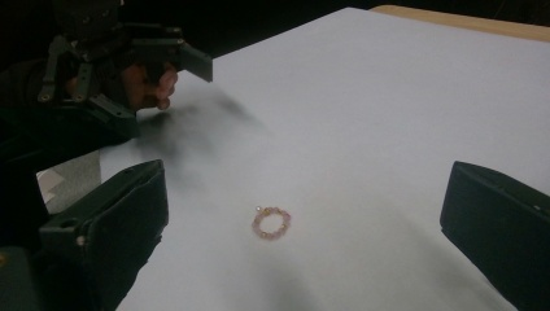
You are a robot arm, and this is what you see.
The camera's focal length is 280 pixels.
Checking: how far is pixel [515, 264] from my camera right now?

6.8 cm

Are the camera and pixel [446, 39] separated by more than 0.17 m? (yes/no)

yes

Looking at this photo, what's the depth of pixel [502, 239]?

7.0 cm

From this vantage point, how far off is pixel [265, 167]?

25.6 cm

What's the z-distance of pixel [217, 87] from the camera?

39.9 cm

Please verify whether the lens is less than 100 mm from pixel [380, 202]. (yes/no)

no

